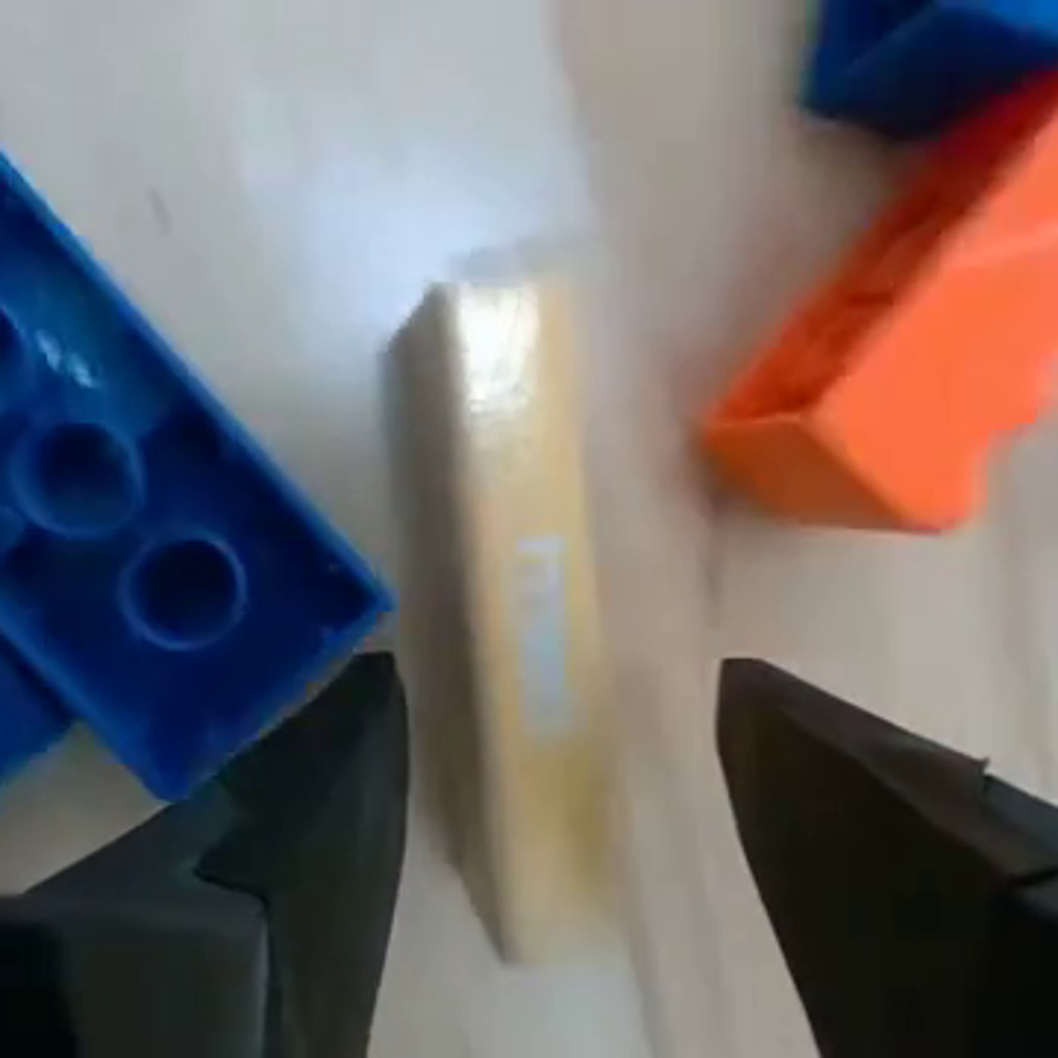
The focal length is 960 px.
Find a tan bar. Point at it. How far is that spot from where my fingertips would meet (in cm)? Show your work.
Where the fingertips would meet: at (577, 696), depth ~ 10.9 cm
Tan bar: at (515, 615), depth ~ 10.6 cm
Ahead = object depth - fingertip depth = 10.6 - 10.9 = -0.3 cm
Right of the fingertips ~ -0.7 cm
Down from the fingertips ~ -0.9 cm
Straight-line distance = sqrt(ahead**2 + right**2 + down**2) = sqrt((-0.3)**2 + (-0.7)**2 + (-0.9)**2) = 1.2 cm
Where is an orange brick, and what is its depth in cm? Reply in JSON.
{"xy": [974, 265], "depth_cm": 10.8}
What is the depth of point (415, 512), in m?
0.127
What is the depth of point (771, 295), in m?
0.136
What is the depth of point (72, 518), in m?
0.098
